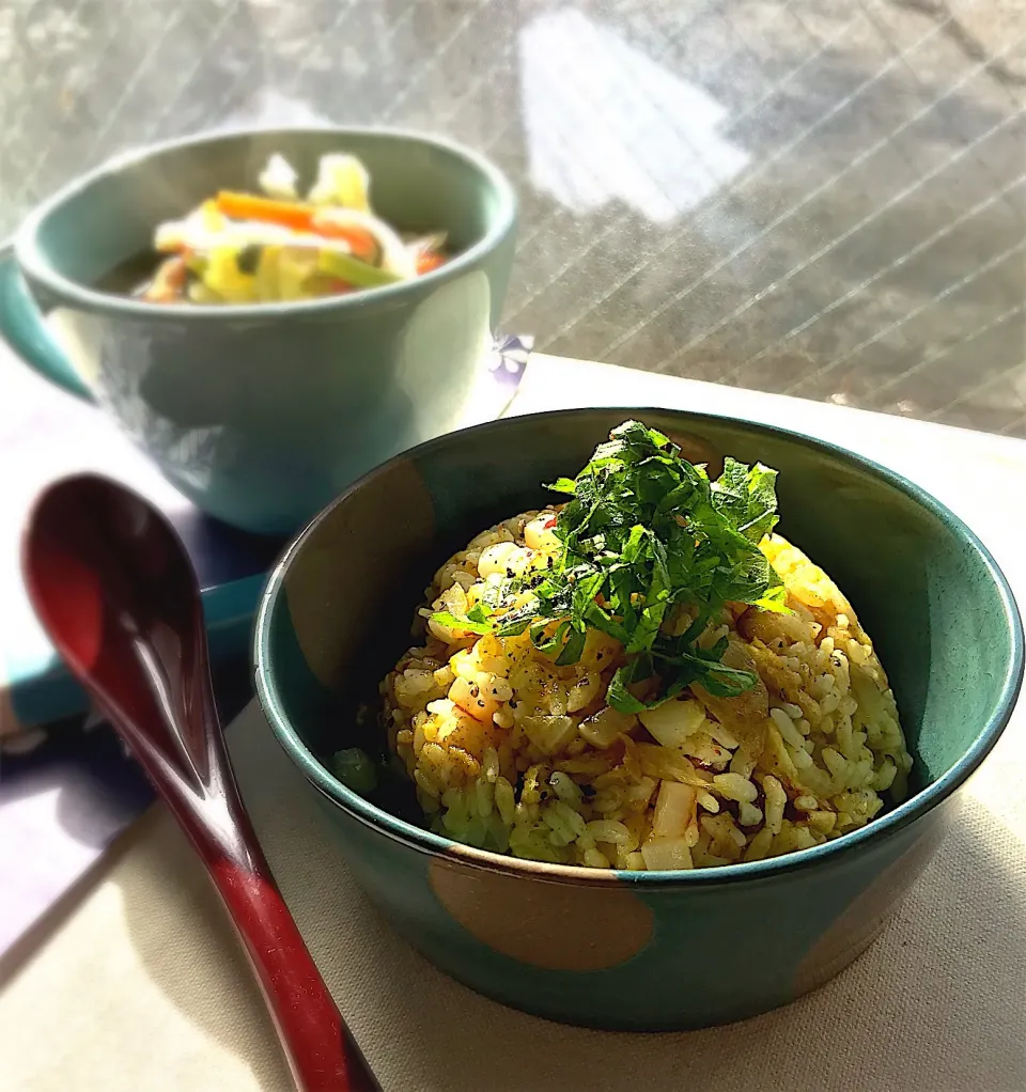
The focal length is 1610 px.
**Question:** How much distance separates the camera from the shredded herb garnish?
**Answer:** It's about 0.294 m away.

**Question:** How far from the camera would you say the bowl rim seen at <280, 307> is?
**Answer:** It's 0.336 m away.

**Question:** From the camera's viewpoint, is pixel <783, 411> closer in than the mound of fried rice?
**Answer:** no

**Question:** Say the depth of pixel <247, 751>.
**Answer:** Looks like 0.345 m.

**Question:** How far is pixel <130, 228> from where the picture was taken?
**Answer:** Close to 0.392 m.

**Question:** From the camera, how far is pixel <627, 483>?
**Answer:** Its depth is about 0.302 m.

